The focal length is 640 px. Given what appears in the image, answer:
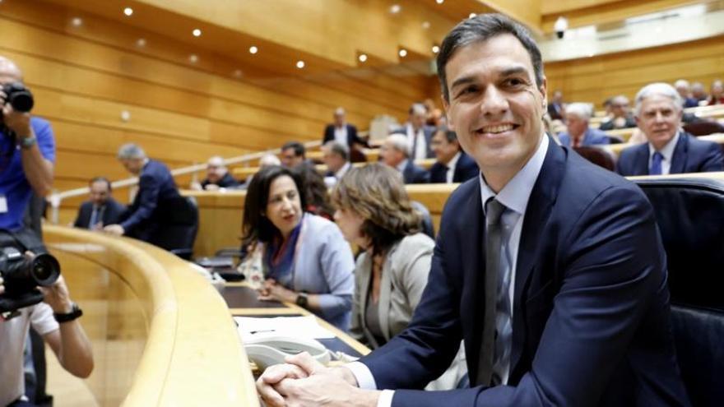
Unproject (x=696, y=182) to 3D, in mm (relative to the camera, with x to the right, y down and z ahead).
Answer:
(412, -26, 785)

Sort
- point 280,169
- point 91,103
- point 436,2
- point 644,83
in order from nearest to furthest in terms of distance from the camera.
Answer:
point 280,169
point 91,103
point 436,2
point 644,83

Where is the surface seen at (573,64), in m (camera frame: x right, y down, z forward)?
(3.13, -2.05, 9.41)

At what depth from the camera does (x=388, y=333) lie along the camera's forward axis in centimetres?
152

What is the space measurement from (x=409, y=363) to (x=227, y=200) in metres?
3.48

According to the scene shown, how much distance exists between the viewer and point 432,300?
0.96 metres

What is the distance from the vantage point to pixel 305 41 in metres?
6.72

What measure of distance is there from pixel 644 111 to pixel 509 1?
5.72 meters

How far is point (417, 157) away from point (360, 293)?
4.95 meters

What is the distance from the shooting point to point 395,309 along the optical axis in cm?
150

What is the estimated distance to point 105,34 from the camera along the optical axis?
582 centimetres

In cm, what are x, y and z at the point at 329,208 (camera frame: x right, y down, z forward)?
(-13, 2, 252)

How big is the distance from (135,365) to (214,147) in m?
5.91

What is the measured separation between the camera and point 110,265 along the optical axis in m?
2.08

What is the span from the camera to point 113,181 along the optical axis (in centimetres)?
595

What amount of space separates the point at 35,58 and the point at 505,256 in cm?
546

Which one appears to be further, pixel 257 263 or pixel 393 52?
pixel 393 52

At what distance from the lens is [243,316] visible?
1.38 meters

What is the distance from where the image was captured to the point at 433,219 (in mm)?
2588

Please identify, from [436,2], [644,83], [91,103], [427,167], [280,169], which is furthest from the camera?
[644,83]

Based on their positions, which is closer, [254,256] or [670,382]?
[670,382]

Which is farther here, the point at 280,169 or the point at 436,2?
the point at 436,2

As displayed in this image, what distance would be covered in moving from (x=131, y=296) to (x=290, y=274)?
0.52 m
